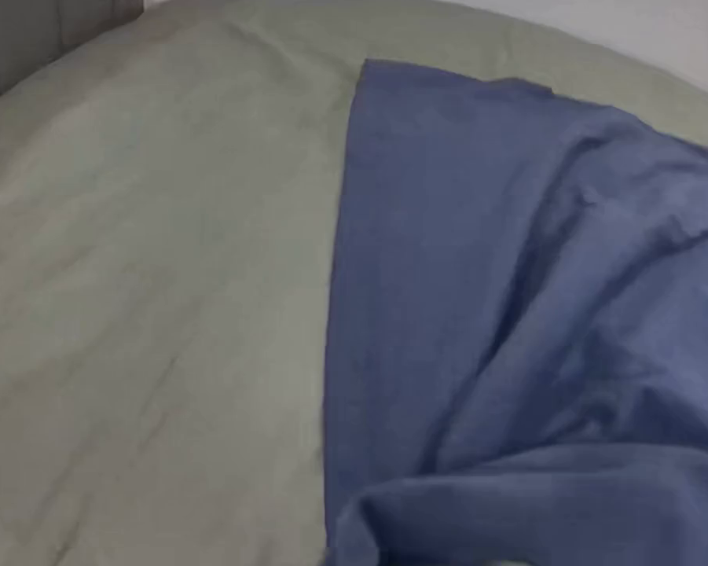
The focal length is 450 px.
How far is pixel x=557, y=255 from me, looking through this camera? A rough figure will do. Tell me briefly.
It's roughly 217 millimeters from the lens.

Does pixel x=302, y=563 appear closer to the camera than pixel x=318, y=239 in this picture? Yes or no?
Yes.

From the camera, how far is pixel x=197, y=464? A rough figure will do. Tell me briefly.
I'd estimate 128 millimeters.

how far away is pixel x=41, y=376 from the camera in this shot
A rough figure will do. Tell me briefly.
Roughly 148 millimeters from the viewpoint.

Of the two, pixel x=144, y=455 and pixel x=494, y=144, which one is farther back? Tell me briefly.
Pixel x=494, y=144 lies farther out.

